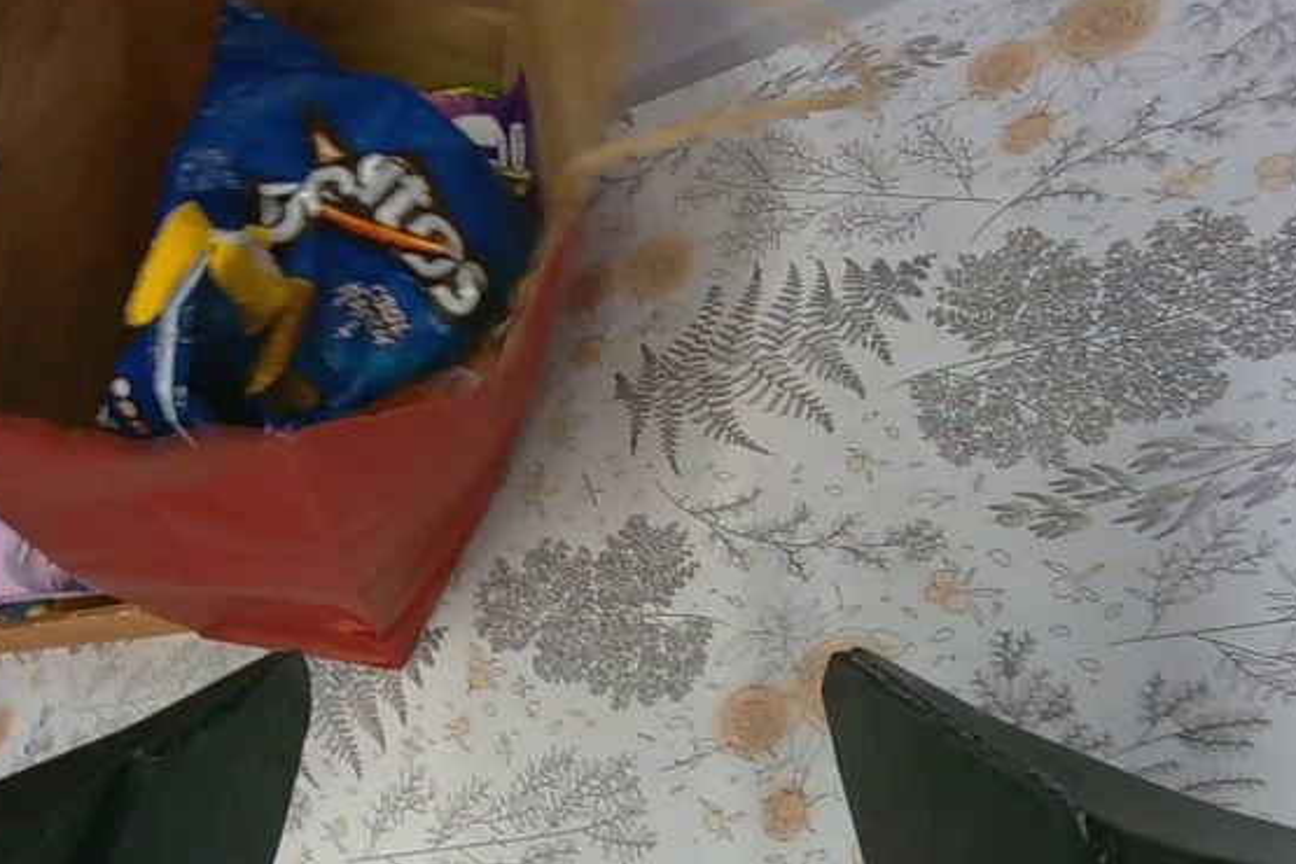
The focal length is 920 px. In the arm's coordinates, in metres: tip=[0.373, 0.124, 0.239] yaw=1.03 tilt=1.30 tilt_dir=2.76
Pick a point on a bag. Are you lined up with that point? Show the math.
Bag: at (286, 514)
Where the gripper would land, going straight down: (897, 813)
Offset right in the picture ≈ -0.153 m
Offset up in the picture ≈ 0.092 m
Picture right, in the arm's axes = (cos(yaw), sin(yaw)) = (cos(1.03), sin(1.03)) = (0.515, 0.857)
Picture up, in the arm's axes = (-sin(yaw), cos(yaw)) = (-0.857, 0.515)
Move = offset right × picture right + offset up × picture up = -0.153 × (0.515, 0.857) + 0.092 × (-0.857, 0.515) = (-0.158, -0.084) m
Goal = tip + move = (0.373, 0.124) + (-0.158, -0.084) = (0.215, 0.040) m
Distance to move = √((-0.158)² + (-0.084)²) = 0.179 m
Lined up (within 0.02 m)? 0.179 ≥ 0.02, so no
